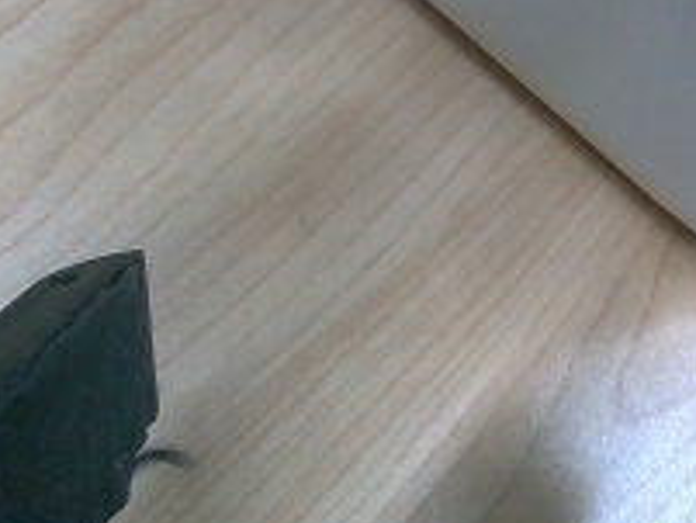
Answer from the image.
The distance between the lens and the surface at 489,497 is 11.5 cm.
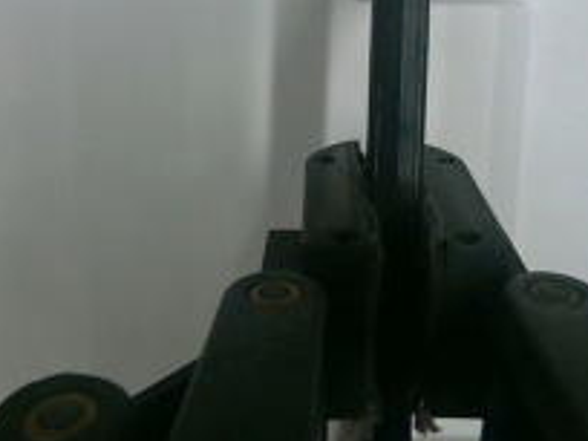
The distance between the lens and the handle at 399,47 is 8.4 cm.
